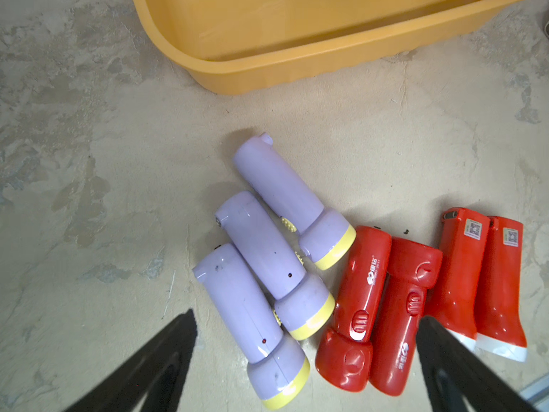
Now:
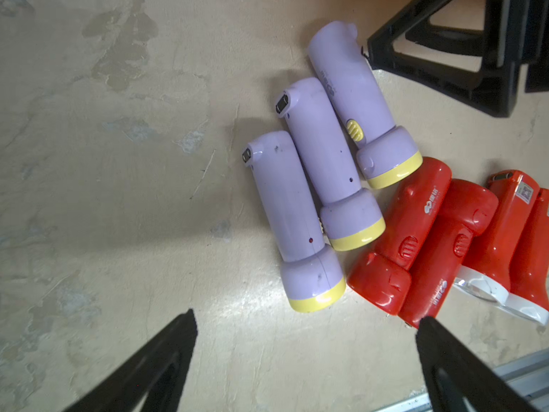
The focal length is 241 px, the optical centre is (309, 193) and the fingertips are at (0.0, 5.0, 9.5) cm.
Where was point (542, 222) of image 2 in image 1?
[500, 251]
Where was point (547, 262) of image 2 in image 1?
[515, 290]
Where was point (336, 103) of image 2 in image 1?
[268, 204]
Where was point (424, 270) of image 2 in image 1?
[384, 336]
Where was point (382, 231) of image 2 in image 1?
[331, 311]
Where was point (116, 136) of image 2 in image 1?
[91, 283]
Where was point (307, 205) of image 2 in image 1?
[256, 308]
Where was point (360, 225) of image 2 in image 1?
[306, 316]
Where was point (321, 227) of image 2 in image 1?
[278, 321]
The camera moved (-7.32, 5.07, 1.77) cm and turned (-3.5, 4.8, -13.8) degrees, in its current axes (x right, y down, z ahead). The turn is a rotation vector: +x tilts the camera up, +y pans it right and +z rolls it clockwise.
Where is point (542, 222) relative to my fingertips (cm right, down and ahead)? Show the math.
In image 1: (500, 251)
Lens distortion: small
Without the rotation = (500, 251) rotated by (3.5, -4.8, 13.8) degrees = (451, 271)
Parallax in x = 451 - 542 = -91 px
Pixels from centre = 451 - 309 = 142 px
Depth = (focal length * move right - pixels from centre * move ahead) / parallax = (241 * (-7.32) - 142 * 1.77) / (-91) = (-1764.12 - 251.34) / (-91) = -2015.46 / (-91) = 22.1 cm
Right of the camera ~ 21.5 cm
Down from the camera ~ 2.5 cm
Offset = (right, down, depth) - fingertips = (21.5, 2.5, 22.1) - (0.0, 5.0, 9.5) = (21.5, -2.5, 12.6) cm
Would closing now pinch that exact spot? no
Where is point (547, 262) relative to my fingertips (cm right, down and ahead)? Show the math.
In image 1: (515, 290)
Lens distortion: small
Without the rotation = (515, 290) rotated by (3.5, -4.8, 13.8) degrees = (454, 308)
Parallax in x = 454 - 547 = -93 px
Pixels from centre = 454 - 309 = 145 px
Depth = (focal length * move right - pixels from centre * move ahead) / parallax = (241 * (-7.32) - 145 * 1.77) / (-93) = (-1764.12 - 256.65) / (-93) = -2020.77 / (-93) = 21.7 cm
Right of the camera ~ 21.5 cm
Down from the camera ~ 5.8 cm
Offset = (right, down, depth) - fingertips = (21.5, 5.8, 21.7) - (0.0, 5.0, 9.5) = (21.5, 0.8, 12.2) cm
Would closing now pinch that exact spot? no
